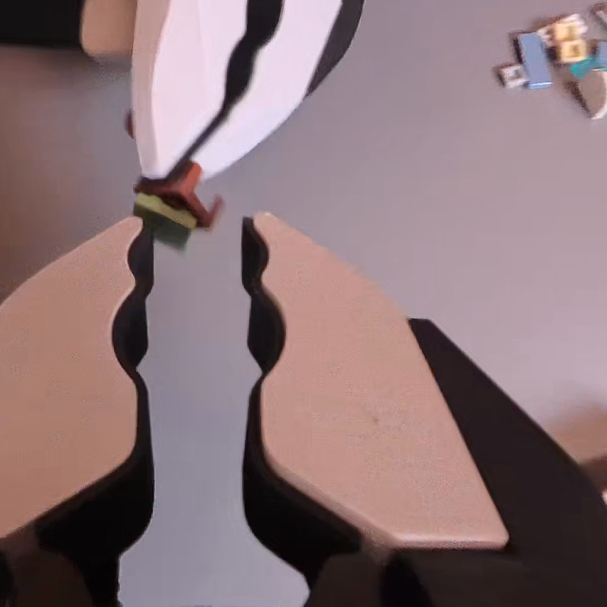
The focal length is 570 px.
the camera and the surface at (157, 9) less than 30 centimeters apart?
Yes.

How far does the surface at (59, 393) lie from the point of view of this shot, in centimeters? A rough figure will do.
Its depth is about 8 centimeters.

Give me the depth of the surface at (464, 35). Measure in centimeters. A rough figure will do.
Somewhere near 25 centimeters.

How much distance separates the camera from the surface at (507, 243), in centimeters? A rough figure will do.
23 centimeters from the camera.

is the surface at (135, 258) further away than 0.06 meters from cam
Yes.

